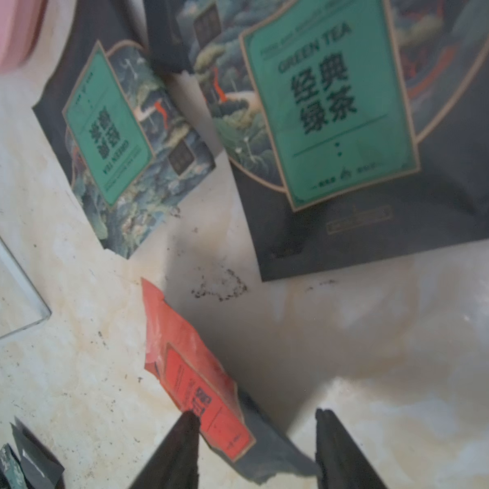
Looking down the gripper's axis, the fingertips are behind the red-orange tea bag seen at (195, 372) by 0.011 m.
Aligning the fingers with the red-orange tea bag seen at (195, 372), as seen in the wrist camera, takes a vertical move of 0.008 m up.
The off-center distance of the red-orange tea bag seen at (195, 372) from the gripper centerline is 0.024 m left.
